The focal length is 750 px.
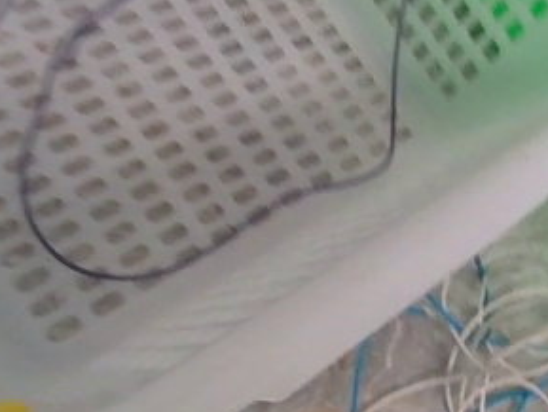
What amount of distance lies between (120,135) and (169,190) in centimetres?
2.7

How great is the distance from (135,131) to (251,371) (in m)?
0.145

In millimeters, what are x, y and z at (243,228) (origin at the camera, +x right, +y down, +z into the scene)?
(-11, 8, 282)

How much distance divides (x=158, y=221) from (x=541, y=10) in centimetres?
16.6

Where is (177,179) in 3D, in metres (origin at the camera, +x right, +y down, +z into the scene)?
(-0.035, -0.010, 0.281)

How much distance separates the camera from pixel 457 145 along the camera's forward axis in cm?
32.2

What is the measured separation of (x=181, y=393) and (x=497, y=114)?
20.0 centimetres

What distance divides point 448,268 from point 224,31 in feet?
0.553

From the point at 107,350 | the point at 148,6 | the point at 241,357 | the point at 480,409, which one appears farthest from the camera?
the point at 148,6

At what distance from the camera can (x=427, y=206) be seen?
192mm

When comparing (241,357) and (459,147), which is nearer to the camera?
(241,357)

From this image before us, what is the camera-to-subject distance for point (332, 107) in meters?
0.314

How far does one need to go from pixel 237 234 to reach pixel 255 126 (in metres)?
0.047

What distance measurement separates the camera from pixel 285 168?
0.296 m

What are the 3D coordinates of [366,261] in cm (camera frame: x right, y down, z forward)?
(2.2, 1.3, 17.8)

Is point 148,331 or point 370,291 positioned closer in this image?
point 370,291

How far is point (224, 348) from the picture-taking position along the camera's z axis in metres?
0.161

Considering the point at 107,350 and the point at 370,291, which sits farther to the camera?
the point at 107,350

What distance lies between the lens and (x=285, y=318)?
167 millimetres

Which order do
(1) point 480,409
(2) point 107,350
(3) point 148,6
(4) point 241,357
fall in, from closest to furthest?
(4) point 241,357 < (2) point 107,350 < (1) point 480,409 < (3) point 148,6

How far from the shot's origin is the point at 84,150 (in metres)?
0.274

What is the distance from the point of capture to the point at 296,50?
32.0 centimetres

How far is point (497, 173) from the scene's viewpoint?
0.199m
